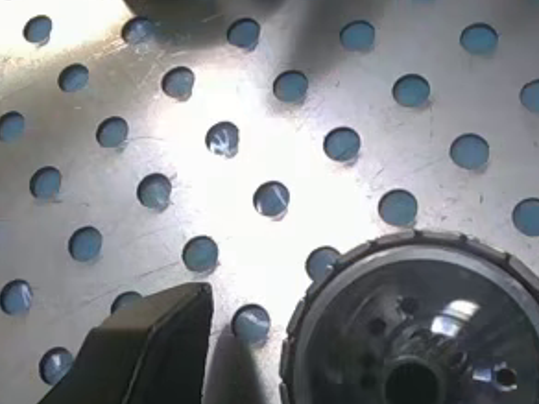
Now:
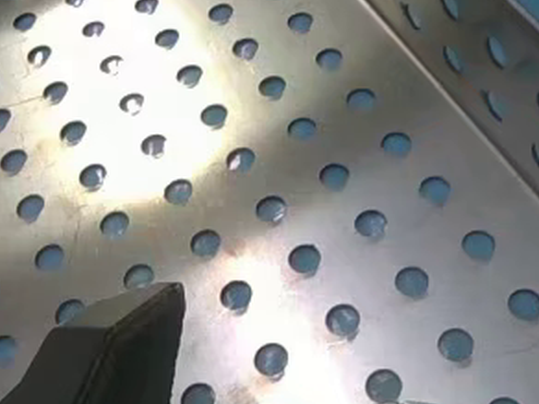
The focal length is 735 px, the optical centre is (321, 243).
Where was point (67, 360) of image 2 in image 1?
on the gripper
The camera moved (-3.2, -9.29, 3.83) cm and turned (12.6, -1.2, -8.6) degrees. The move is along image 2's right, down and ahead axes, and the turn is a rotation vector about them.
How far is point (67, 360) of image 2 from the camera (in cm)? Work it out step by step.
In image 1: it moves with the camera, so can't triangulate
Depth by eye: about 7.6 cm
